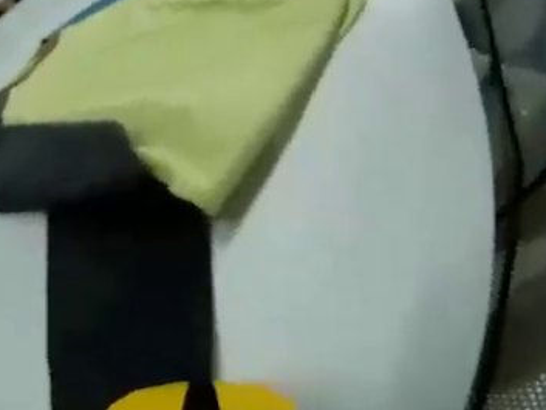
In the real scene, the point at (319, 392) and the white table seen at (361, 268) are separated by 53 mm, point to point.
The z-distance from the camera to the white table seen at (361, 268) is 136 mm.
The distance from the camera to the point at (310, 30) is 226 mm.
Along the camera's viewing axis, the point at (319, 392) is 112 mm out.
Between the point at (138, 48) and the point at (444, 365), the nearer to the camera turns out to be the point at (444, 365).
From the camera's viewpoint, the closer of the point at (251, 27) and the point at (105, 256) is the point at (105, 256).
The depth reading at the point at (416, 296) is 127 mm.
